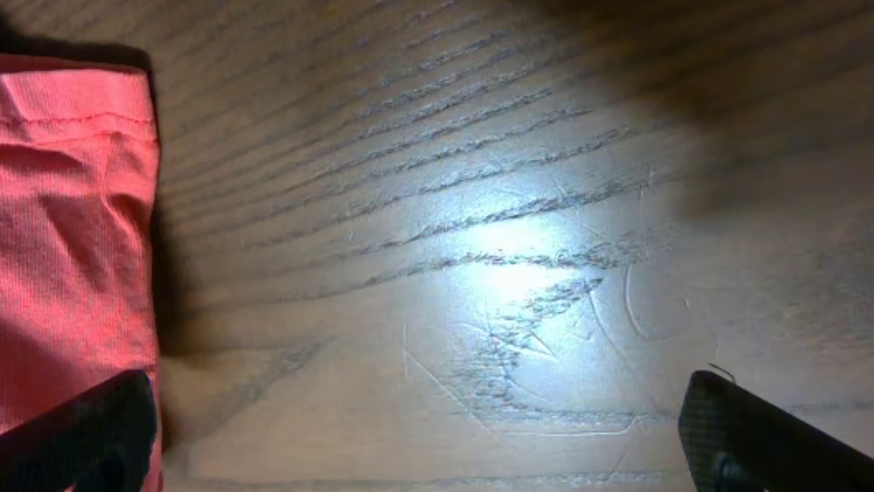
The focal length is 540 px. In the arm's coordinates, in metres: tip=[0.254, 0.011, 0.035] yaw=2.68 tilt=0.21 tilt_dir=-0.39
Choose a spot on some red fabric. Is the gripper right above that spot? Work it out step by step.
Red fabric: at (27, 154)
Spot straight below the gripper: (457, 271)
Error right in the image: about -0.106 m
Error up in the image: about 0.030 m
Image right, in the arm's axes = (cos(yaw), sin(yaw)) = (cos(2.68), sin(2.68)) = (-0.895, 0.445)
Image up, in the arm's axes = (-sin(yaw), cos(yaw)) = (-0.445, -0.895)
Move = error right * image right + error up * image up = -0.106 * (-0.895, 0.445) + 0.030 * (-0.445, -0.895) = (0.082, -0.074) m
New position = tip + move = (0.254, 0.011) + (0.082, -0.074) = (0.336, -0.063) m
Length of the move = sqrt(0.082^2 + (-0.074)^2) = 0.110 m
Lined up (within 0.02 m)? 0.110 >= 0.02, so no
